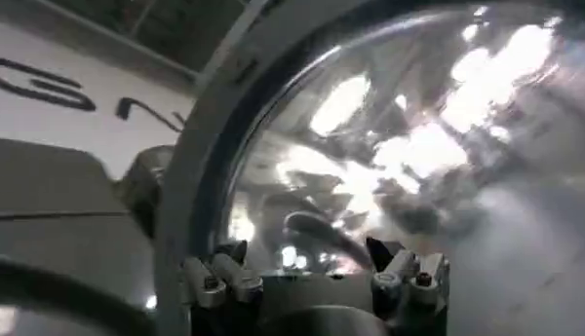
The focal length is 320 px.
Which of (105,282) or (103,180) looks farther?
(103,180)

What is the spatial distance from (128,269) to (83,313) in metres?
0.072

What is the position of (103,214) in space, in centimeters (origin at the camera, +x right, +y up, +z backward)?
(-24.2, -6.0, -41.1)

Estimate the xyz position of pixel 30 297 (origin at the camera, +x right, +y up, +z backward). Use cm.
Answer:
(-23.7, -11.7, -29.0)

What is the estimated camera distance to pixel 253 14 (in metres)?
4.387

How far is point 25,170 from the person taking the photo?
0.375 meters

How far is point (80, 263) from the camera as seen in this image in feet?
1.106

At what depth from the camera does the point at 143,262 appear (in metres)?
0.398

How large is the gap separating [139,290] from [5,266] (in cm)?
12.3

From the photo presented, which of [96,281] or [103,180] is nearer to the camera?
[96,281]

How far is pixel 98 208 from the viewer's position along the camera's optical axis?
1.347ft

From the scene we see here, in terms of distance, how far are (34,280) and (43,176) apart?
14.6 cm

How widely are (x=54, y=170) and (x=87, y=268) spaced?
148mm

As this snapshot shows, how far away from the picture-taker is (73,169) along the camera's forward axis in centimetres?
42.8

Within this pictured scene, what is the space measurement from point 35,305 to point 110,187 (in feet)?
0.631

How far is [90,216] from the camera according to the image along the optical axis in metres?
0.393

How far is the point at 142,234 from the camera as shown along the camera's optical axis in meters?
0.434

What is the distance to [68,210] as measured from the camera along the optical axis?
37.6 cm

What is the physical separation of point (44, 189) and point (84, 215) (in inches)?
2.03

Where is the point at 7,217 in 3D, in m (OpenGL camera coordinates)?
(-0.287, -0.050, -0.324)
